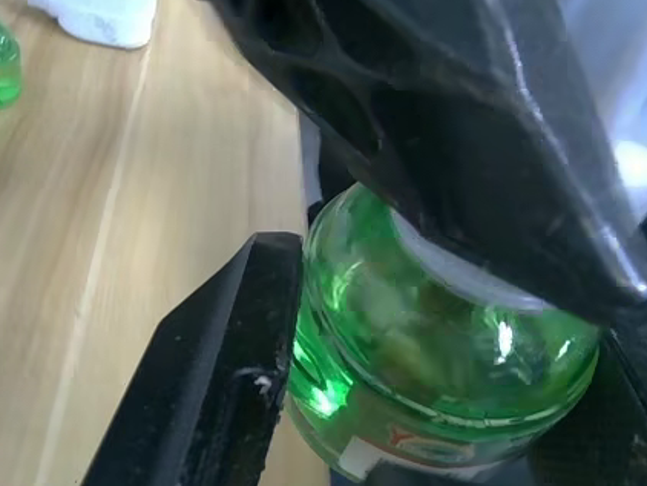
Q1. i need the depth for the point at (14,164)
1) 150mm
2) 319mm
A1. 2

Q2. How far are the point at (48,417) and the point at (14,164) from each other?
1) 143mm
2) 256mm
3) 459mm
A2. 1

Q3. How much distance separates the camera from the point at (46,13)?
1) 412mm
2) 238mm
3) 714mm
4) 137mm
A3. 1

Q4. Who is nearer to the camera, the point at (48,417) or the point at (433,376)?
1) the point at (48,417)
2) the point at (433,376)
A4. 2

Q5. What's the depth to the point at (14,460)?
1) 72mm
2) 127mm
3) 225mm
4) 41mm
A5. 3

Q6. Can you tell how far the point at (494,445) is from the camera?
1) 27mm
2) 44mm
3) 73mm
A6. 3

Q7. What's the distance to the point at (289,296) from the camera position?
1) 124mm
2) 48mm
3) 200mm
4) 77mm
A7. 4

